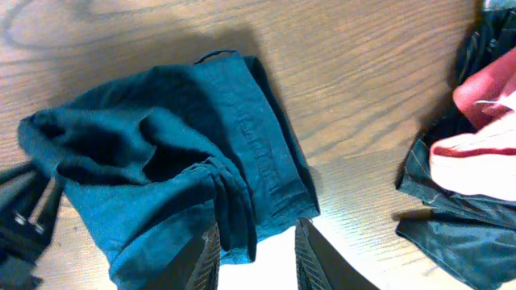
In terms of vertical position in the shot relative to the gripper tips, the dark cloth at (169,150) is further up.
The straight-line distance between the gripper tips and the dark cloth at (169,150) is 22.4 centimetres.
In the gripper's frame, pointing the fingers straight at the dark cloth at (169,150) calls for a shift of 9.8 centimetres left and 5.8 centimetres down.
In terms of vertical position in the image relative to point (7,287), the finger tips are further up.
